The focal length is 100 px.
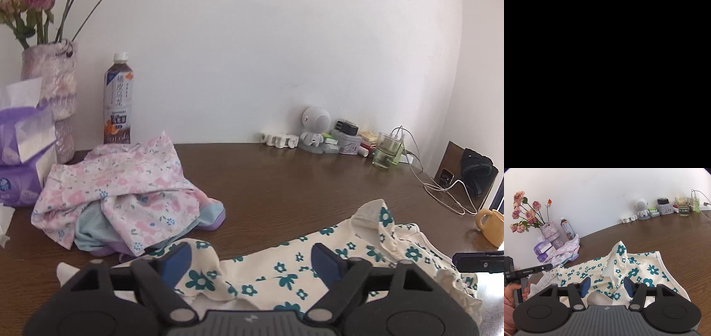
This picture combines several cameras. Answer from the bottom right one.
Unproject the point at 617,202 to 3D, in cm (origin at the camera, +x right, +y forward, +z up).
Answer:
(6.6, 56.5, 34.9)

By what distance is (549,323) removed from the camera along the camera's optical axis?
0.117 feet

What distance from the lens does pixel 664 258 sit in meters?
0.230

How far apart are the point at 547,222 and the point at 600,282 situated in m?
0.647

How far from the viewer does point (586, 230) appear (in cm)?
69.9

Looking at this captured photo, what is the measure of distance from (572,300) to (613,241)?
0.388 m

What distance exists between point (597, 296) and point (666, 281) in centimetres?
15.1

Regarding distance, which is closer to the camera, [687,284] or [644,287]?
[644,287]

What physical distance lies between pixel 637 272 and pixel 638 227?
319mm

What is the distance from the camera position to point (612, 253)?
0.310 metres

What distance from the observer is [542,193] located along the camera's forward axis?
1.750 feet

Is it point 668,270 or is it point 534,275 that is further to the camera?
point 534,275

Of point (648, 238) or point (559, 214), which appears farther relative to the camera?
point (559, 214)

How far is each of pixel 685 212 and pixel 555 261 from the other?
74.9 cm

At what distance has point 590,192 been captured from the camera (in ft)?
1.775

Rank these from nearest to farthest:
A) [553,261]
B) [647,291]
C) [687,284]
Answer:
[647,291], [687,284], [553,261]

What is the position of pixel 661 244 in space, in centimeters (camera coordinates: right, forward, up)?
(18.1, 28.5, 3.8)

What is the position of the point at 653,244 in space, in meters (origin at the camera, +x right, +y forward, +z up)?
(0.157, 0.299, 0.035)

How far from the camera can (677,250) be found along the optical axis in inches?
9.06

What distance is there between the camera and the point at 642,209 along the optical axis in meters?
0.525

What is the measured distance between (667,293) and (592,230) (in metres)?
0.681

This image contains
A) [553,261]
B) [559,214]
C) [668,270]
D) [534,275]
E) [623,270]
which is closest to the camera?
[668,270]

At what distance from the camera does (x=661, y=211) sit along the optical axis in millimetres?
482
